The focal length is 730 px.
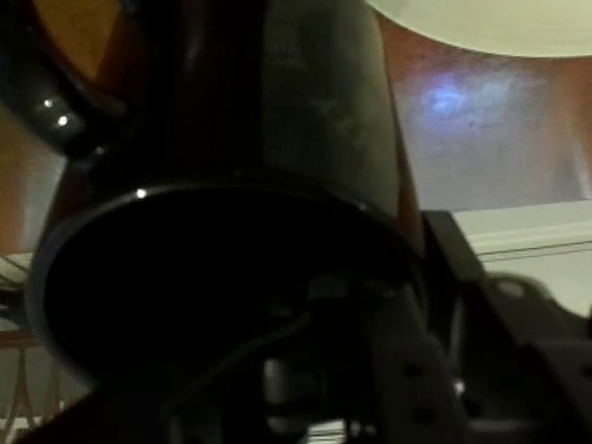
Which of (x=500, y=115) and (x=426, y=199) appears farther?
(x=426, y=199)

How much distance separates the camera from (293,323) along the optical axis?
0.117 m

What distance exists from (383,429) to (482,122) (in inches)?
13.59

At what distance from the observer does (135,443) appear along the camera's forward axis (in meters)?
0.090

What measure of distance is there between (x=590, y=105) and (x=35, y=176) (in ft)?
1.065

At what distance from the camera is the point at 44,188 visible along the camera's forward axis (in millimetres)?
463

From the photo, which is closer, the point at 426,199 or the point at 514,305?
the point at 514,305

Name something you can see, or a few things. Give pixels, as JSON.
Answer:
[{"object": "cup", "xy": [262, 87]}]

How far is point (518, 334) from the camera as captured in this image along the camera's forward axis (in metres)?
0.113

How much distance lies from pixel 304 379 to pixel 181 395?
0.030 meters

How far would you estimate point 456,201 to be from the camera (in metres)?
0.517

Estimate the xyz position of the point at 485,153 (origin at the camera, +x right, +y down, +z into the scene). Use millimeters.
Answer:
(114, -42, 446)

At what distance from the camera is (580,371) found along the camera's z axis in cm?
10.0

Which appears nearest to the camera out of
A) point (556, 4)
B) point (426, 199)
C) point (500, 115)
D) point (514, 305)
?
point (514, 305)

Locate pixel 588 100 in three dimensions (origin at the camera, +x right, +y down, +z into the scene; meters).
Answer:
(0.155, -0.065, 0.392)

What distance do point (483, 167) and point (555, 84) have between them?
0.098m

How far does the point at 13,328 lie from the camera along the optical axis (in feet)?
5.763

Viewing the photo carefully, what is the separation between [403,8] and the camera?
262 mm
